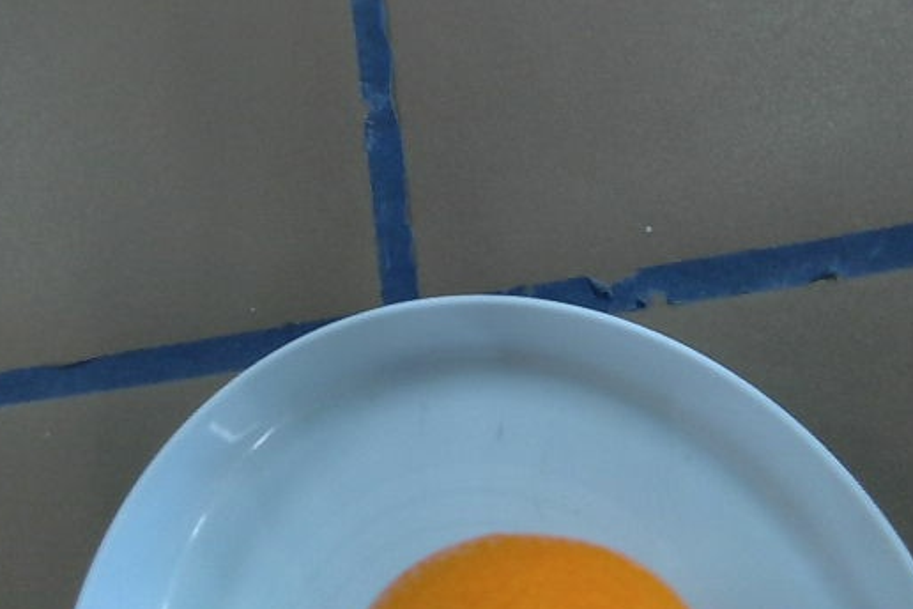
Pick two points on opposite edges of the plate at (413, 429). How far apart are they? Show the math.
Real size ≈ 15.7 cm
Opposite edges: (131, 493), (864, 493)
Size in pixels = 864 - 131 = 733 px
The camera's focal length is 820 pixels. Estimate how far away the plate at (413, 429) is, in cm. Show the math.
Depth = focal length * real size / size in pixels = 820 * 15.7 / 733 = 17.6 cm
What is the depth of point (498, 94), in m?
0.212
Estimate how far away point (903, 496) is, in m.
0.168
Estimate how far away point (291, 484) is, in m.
0.196
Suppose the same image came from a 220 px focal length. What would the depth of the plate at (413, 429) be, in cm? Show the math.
Depth = focal length * real size / size in pixels = 220 * 15.7 / 733 = 4.7 cm
